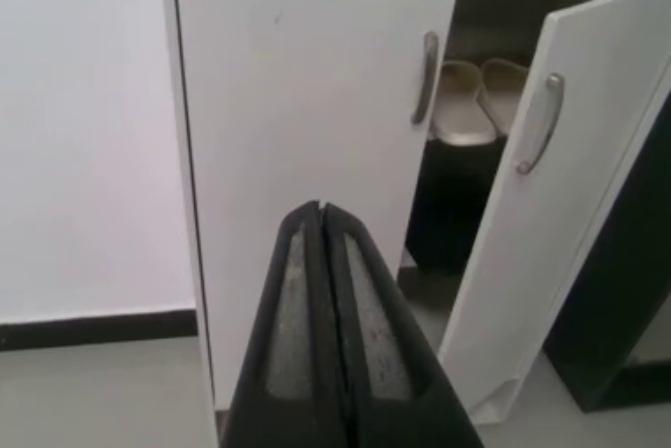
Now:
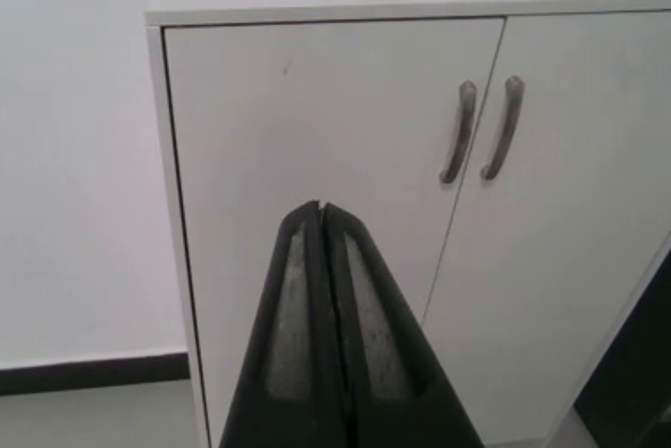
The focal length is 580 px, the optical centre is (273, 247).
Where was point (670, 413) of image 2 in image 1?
[632, 358]
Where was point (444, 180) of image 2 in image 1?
[414, 122]
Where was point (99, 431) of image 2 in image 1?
[110, 380]
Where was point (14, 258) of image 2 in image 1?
[35, 214]
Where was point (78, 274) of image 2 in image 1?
[92, 230]
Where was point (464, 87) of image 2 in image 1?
[427, 37]
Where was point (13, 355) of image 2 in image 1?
[30, 309]
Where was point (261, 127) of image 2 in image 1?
[256, 70]
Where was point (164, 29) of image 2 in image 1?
out of view
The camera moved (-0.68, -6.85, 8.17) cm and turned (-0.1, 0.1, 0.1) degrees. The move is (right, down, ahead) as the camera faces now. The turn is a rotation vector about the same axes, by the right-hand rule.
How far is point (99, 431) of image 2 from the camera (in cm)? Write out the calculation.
In image 1: (110, 380)
Lens distortion: small
Without the rotation = (110, 380) rotated by (0.1, -0.1, -0.1) degrees = (109, 379)
Parallax in y = 379 − 431 = -52 px
Pixels from centre = 379 − 247 = 132 px
Depth = (focal length × move down − pixels from centre × move ahead) / parallax = (580 × (-6.85) − 132 × 8.17) / (-52) = (-3973 − 1078.44) / (-52) = -5051.44 / (-52) = 97.1 cm
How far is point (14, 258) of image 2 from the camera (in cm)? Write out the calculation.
In image 1: (35, 214)
Lens distortion: small
Without the rotation = (35, 214) rotated by (0.1, -0.1, -0.1) degrees = (34, 213)
Parallax in y = 213 − 258 = -45 px
Pixels from centre = 213 − 247 = -34 px
Depth = (focal length × move down − pixels from centre × move ahead) / parallax = (580 × (-6.85) − (-34) × 8.17) / (-45) = (-3973 − (-277.78)) / (-45) = -3695.22 / (-45) = 82.1 cm
